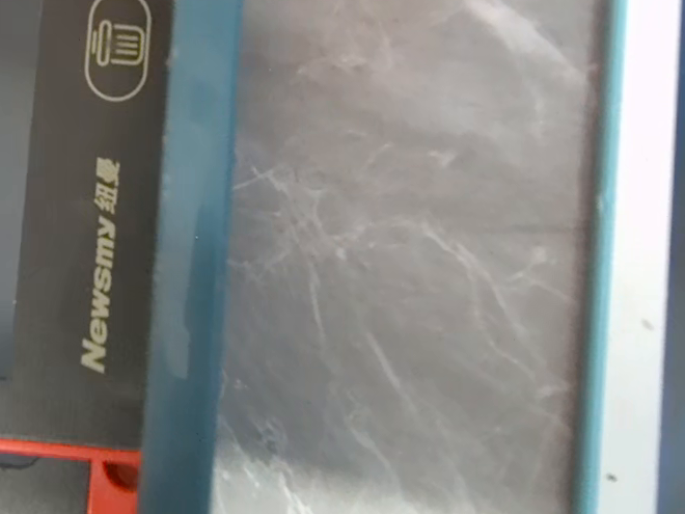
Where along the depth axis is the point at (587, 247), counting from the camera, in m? 0.156
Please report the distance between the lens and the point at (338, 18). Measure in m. 0.158
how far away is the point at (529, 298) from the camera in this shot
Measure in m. 0.156
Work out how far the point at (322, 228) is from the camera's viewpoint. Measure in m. 0.155
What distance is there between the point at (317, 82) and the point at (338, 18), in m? 0.014
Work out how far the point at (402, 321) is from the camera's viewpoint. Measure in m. 0.154
